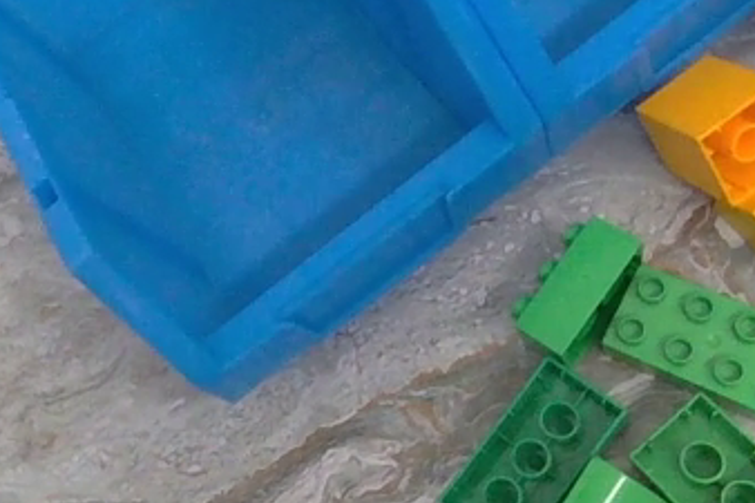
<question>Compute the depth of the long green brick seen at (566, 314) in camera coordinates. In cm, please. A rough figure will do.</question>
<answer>Roughly 30 cm</answer>
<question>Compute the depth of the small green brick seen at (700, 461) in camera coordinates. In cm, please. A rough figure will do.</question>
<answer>Roughly 28 cm</answer>
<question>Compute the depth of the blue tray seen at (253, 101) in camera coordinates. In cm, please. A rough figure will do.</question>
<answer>Roughly 41 cm</answer>
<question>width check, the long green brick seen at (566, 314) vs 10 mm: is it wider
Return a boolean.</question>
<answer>True</answer>
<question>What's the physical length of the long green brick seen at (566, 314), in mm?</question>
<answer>Roughly 48 mm</answer>
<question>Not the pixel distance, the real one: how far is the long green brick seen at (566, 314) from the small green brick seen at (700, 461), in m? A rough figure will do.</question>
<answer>Roughly 0.06 m</answer>
